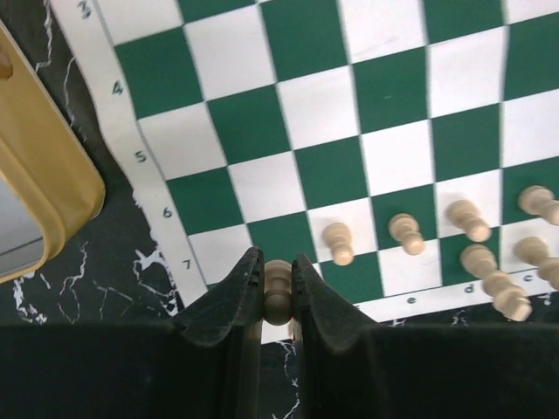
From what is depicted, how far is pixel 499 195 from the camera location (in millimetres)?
214

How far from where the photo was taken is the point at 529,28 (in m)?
0.177

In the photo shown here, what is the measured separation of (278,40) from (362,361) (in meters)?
0.174

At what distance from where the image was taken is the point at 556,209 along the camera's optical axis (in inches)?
7.50

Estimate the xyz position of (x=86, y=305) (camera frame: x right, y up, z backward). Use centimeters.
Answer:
(-13.2, -6.5, -25.6)

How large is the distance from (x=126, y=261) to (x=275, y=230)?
98mm

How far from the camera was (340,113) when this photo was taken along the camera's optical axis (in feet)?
0.643

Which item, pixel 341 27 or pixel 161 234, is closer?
pixel 341 27

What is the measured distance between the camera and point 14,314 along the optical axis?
26.2 centimetres

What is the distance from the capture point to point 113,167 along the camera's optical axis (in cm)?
21.3

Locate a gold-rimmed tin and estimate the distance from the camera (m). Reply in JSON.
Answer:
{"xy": [24, 158], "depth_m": 0.166}

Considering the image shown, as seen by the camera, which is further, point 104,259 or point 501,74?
point 104,259

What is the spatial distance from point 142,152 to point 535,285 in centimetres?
25.7

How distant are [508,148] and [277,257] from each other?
0.144 meters

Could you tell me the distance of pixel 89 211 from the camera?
0.202 meters

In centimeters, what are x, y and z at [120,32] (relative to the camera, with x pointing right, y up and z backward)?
(-7.7, 8.5, -18.2)

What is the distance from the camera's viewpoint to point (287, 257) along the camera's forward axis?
0.235 meters

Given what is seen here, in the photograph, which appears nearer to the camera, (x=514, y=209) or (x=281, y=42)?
(x=281, y=42)
